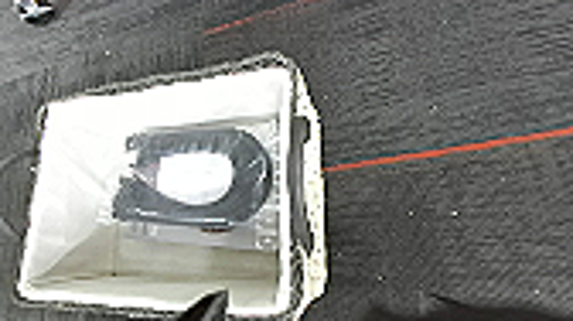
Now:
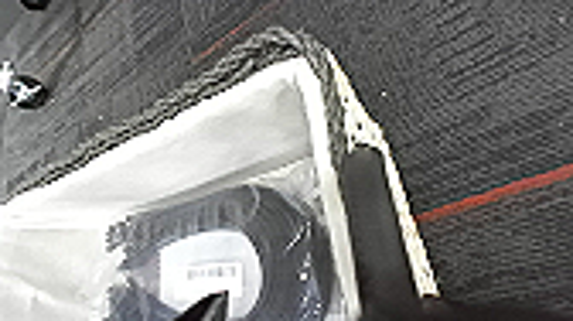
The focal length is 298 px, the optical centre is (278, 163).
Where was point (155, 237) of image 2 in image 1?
[164, 148]
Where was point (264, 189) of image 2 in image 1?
[245, 132]
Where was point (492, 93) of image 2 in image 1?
[379, 111]
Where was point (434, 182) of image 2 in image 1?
[337, 152]
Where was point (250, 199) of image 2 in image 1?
[235, 135]
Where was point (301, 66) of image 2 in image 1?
[284, 73]
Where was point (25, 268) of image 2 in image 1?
[68, 149]
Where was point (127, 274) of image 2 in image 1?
[136, 170]
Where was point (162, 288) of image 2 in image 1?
[158, 181]
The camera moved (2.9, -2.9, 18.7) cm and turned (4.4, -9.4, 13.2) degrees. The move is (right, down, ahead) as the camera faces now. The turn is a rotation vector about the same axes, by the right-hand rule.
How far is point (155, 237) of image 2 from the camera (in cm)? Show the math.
In image 1: (164, 148)
Lens distortion: small
Without the rotation = (164, 148) rotated by (-4.4, 9.4, -13.2) degrees = (219, 191)
Parallax in x = 219 - 155 = 64 px
Pixels from centre = 219 - 278 = -59 px
Depth = (focal length * move right - pixels from centre * move ahead) / parallax = (298 * 2.9 - (-59) * 18.7) / 64 = (864.2 - (-1103.3)) / 64 = 1967.5 / 64 = 30.7 cm
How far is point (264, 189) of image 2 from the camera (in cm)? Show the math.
In image 1: (245, 132)
Lens distortion: small
Without the rotation = (245, 132) rotated by (-4.4, 9.4, -13.2) degrees = (290, 158)
Parallax in y = 158 - 189 = -31 px
Pixels from centre = 158 - 163 = -5 px
Depth = (focal length * move down - pixels from centre * move ahead) / parallax = (298 * (-2.9) - (-5) * 18.7) / (-31) = (-864.2 - (-93.5)) / (-31) = -770.7 / (-31) = 24.9 cm
